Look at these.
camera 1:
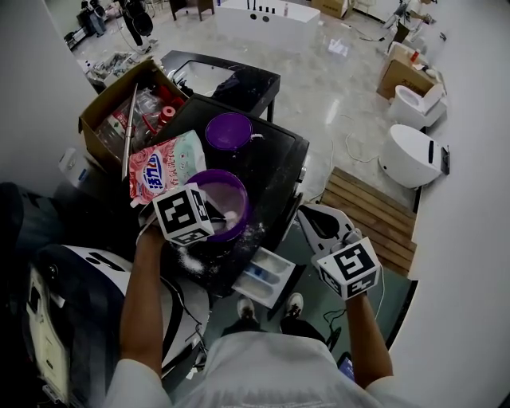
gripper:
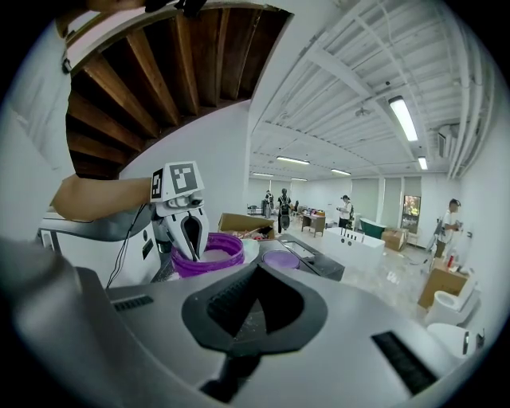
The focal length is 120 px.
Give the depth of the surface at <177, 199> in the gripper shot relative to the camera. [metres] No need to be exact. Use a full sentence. As far as I can tell, the surface at <177, 199> in the gripper shot is 0.2 m from the camera.
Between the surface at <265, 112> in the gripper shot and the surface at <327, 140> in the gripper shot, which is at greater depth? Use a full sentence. From the camera's viewpoint, the farther of the surface at <265, 112> in the gripper shot and the surface at <327, 140> in the gripper shot is the surface at <327, 140> in the gripper shot.
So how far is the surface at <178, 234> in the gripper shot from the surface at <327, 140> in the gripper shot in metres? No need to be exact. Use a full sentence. The surface at <327, 140> in the gripper shot lies at a distance from the surface at <178, 234> in the gripper shot of about 3.5 m.
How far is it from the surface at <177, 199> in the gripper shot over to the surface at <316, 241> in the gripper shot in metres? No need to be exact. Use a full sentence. From the surface at <177, 199> in the gripper shot to the surface at <316, 241> in the gripper shot it is 4.2 m.
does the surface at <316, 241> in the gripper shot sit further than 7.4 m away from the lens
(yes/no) No.
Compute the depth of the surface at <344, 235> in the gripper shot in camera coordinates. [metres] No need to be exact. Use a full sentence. Along the camera's viewing axis, the surface at <344, 235> in the gripper shot is 2.5 m out.
